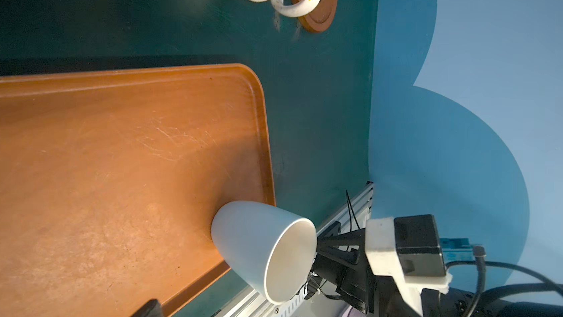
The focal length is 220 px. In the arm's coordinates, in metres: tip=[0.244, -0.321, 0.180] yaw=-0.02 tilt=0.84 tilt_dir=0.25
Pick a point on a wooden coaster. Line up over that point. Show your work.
Wooden coaster: at (316, 22)
Spot straight below the gripper: (136, 202)
Error right in the image ≈ 0.261 m
Error up in the image ≈ 0.191 m
Image right, in the arm's axes = (cos(yaw), sin(yaw)) = (cos(-0.02), sin(-0.02)) = (1.000, -0.020)
Image up, in the arm's axes = (-sin(yaw), cos(yaw)) = (0.020, 1.000)
Move = error right × image right + error up × image up = 0.261 × (1.000, -0.020) + 0.191 × (0.020, 1.000) = (0.265, 0.186) m
New position = tip + move = (0.244, -0.321) + (0.265, 0.186) = (0.509, -0.135) m
Length of the move = √(0.265² + 0.186²) = 0.324 m
Lined up to begin with (within 0.02 m)? 0.324 ≥ 0.02, so no
